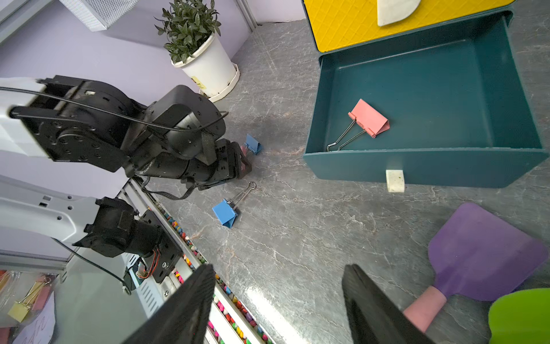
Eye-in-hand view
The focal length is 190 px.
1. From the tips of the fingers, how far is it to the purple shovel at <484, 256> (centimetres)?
25.4
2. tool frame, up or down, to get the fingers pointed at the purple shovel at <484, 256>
down
